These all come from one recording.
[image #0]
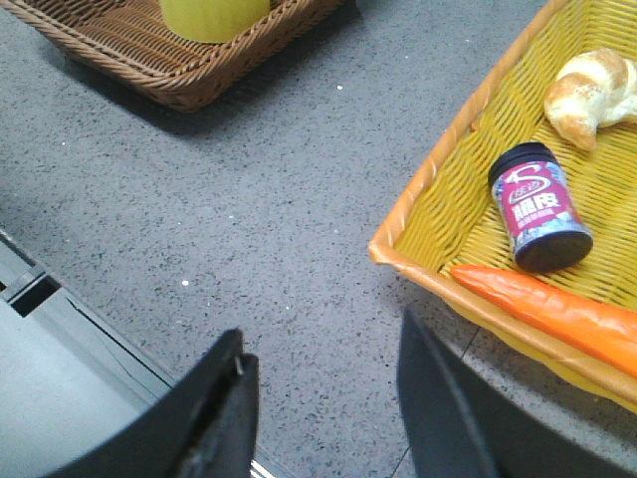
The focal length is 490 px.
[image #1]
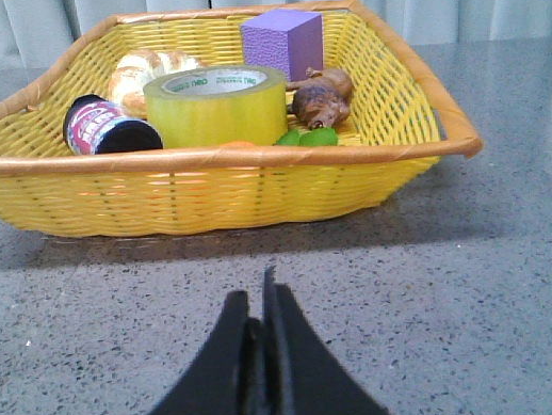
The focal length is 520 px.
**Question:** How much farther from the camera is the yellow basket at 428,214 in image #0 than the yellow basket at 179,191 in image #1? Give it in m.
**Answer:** 0.043

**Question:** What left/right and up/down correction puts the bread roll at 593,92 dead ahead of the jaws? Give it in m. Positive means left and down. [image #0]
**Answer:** (-0.210, -0.035)

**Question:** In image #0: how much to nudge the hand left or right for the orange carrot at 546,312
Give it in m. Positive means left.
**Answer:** -0.130

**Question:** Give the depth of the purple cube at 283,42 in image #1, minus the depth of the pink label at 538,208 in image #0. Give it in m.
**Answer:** 0.183

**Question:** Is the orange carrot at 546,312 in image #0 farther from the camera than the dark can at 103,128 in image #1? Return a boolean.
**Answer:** False

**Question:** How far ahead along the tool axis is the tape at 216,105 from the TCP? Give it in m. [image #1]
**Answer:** 0.258

